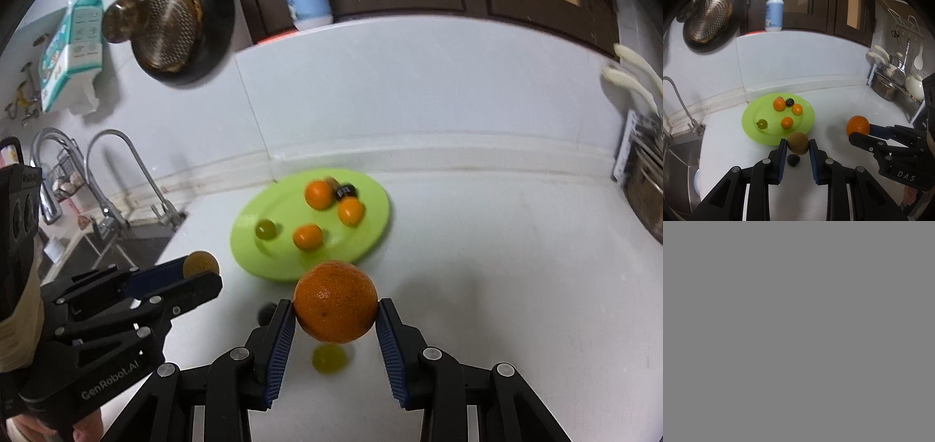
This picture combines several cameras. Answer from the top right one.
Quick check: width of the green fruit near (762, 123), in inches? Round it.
Looks like 1 in.

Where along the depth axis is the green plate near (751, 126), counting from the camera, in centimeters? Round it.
Maybe 27 cm.

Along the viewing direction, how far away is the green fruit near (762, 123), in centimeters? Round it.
Maybe 26 cm.

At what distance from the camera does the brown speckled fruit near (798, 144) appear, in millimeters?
109 mm or so.

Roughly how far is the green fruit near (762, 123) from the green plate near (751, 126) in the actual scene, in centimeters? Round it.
The distance is about 4 cm.

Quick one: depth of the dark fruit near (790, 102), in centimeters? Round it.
Roughly 33 cm from the viewpoint.

